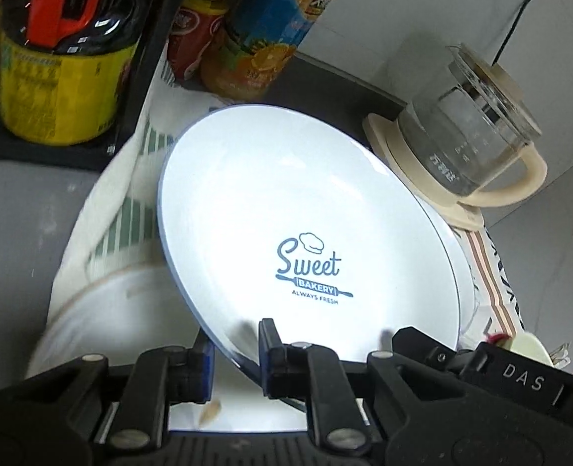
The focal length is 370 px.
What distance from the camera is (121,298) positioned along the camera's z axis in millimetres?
191

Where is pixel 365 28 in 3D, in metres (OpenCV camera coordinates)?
(0.109, -0.264, 0.421)

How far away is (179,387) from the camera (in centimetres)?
9.5

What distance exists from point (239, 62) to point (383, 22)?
219mm

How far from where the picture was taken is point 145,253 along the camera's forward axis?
0.774 feet

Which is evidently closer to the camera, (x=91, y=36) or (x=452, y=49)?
(x=91, y=36)

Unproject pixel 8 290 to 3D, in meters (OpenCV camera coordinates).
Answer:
(-0.167, 0.034, 0.176)

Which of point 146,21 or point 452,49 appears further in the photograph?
point 452,49

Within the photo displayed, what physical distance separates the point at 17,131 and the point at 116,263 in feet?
0.39

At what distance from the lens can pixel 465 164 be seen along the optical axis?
401 mm

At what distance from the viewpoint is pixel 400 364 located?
0.10 metres

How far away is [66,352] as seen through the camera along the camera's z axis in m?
0.16

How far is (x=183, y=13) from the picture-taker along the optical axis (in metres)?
0.29

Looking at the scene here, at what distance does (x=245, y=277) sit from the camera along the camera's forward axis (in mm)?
184

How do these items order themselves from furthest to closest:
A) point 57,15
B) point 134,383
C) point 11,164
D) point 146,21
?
point 11,164
point 146,21
point 57,15
point 134,383

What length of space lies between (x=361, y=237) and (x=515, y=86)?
13.30 inches

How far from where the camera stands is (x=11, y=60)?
0.518 ft

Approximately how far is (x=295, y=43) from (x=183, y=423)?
340 mm

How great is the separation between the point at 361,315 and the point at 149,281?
0.13 m

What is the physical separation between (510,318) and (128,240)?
53.2cm

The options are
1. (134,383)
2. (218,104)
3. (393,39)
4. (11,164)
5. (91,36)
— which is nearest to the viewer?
(134,383)

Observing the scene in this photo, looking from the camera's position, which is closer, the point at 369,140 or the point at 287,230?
the point at 287,230

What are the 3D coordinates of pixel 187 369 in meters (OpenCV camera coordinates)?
(-0.028, 0.039, 0.097)
